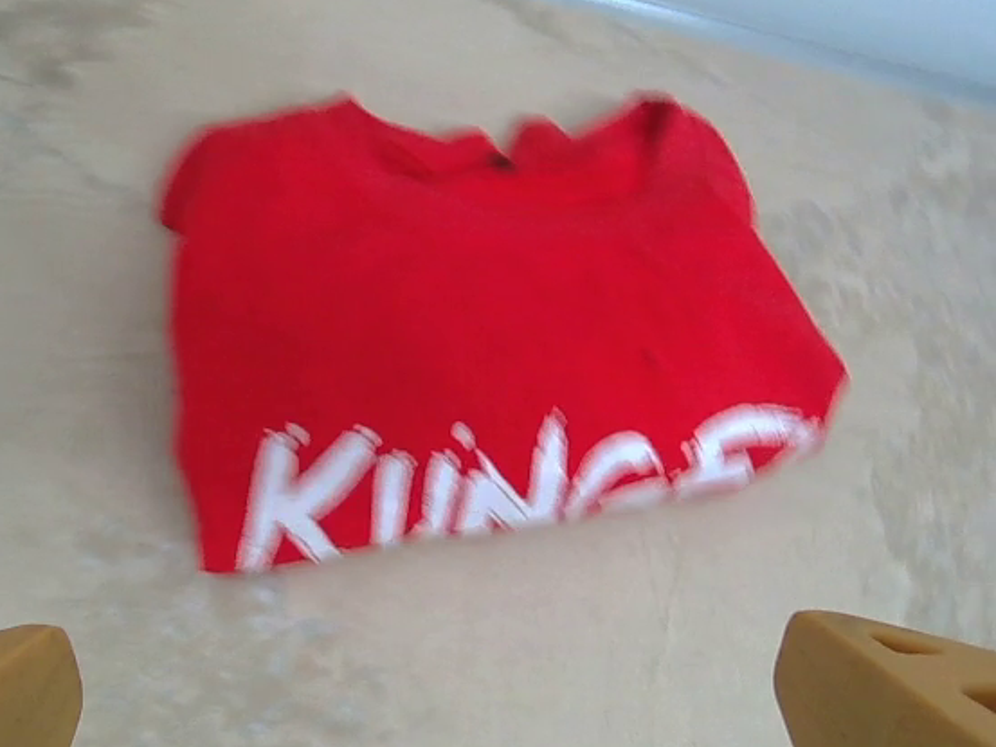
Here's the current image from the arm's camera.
Prompt: What is the depth gap between the gripper fingertips and the t-shirt located at (x=443, y=335), along the approach direction only? Reply in plain English.
Response: 170 millimeters from the fingertips.

Prompt: what's the side-to-side gap from the fingers to the t-shirt located at (x=443, y=335)
Reply in plain English.
Response: That's 9 millimeters to the right.

